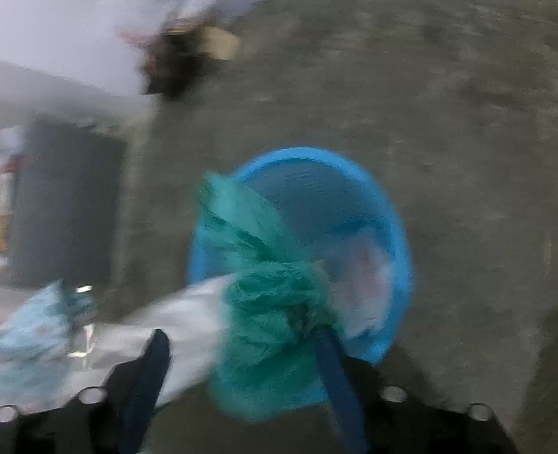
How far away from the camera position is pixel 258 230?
0.12 metres

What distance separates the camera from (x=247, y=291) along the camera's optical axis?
0.378 feet

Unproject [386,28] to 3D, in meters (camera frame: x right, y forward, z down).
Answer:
(0.219, 0.493, -0.387)

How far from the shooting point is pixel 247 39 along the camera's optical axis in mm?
740

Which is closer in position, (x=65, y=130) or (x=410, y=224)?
(x=410, y=224)

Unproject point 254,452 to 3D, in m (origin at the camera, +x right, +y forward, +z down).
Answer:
(-0.037, 0.507, 0.449)

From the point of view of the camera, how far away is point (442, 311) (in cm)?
38.0

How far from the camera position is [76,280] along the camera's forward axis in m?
0.86

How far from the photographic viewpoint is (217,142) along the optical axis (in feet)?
2.40

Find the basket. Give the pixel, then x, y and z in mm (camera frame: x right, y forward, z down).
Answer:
[391, 227], at (84, 222, -1)

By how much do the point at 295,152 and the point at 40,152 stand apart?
930 mm

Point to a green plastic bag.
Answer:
(269, 324)

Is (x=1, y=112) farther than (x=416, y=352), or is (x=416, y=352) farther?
(x=1, y=112)

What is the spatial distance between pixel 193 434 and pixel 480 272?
699 mm

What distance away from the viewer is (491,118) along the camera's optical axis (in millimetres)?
368

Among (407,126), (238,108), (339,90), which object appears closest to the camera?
(407,126)

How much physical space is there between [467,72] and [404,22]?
171 millimetres

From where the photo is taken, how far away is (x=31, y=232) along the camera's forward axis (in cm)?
74.6

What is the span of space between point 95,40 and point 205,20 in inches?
16.53
